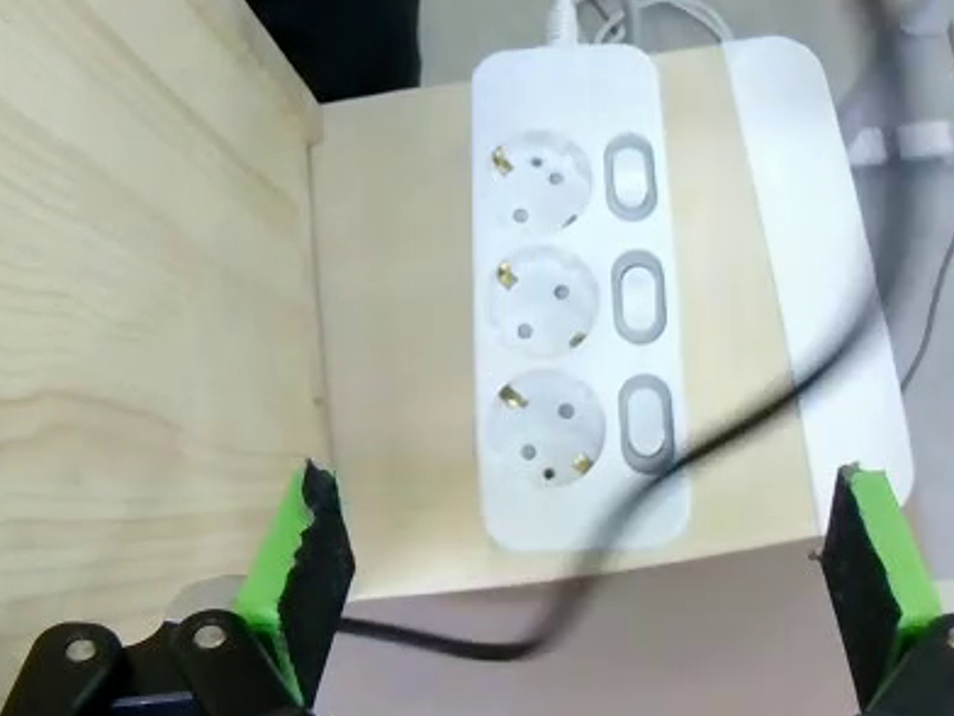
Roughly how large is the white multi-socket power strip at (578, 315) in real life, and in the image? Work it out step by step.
Physical size ≈ 16.8 cm
Edges: (574, 47), (582, 541)
Size in pixels = √((582 − 574)² + (541 − 47)²) = 494 px
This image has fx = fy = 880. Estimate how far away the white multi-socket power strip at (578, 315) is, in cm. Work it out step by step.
Distance from the camera = focal length × physical size / size in pixels = 880 × 16.8 / 494 = 29.9 cm
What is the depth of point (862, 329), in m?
0.313
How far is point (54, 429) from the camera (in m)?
0.140
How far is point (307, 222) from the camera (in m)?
0.332
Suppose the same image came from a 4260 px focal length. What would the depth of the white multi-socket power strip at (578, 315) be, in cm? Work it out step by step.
Distance from the camera = focal length × physical size / size in pixels = 4260 × 16.8 / 494 = 144.9 cm
